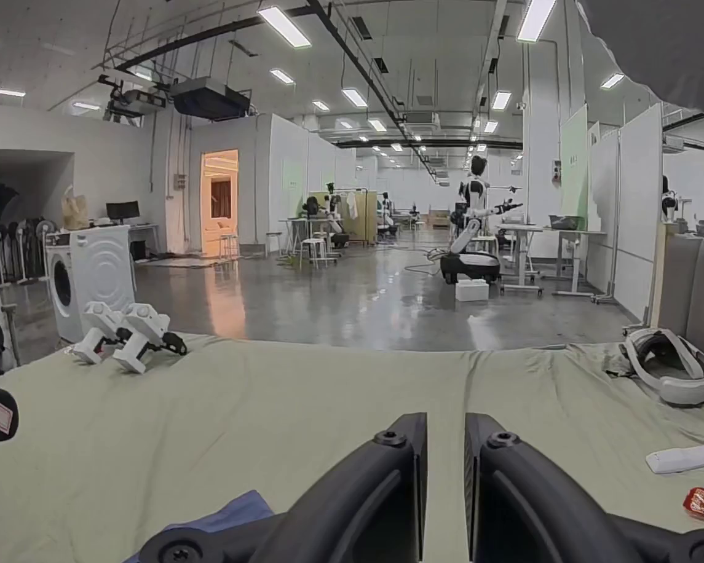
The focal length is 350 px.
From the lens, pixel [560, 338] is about 2.15 metres away.
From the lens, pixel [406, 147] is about 7.14 metres away.
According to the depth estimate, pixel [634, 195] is 2.22 metres from the camera.
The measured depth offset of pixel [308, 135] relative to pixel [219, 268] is 1.64 metres.
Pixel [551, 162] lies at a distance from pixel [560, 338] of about 4.14 metres.
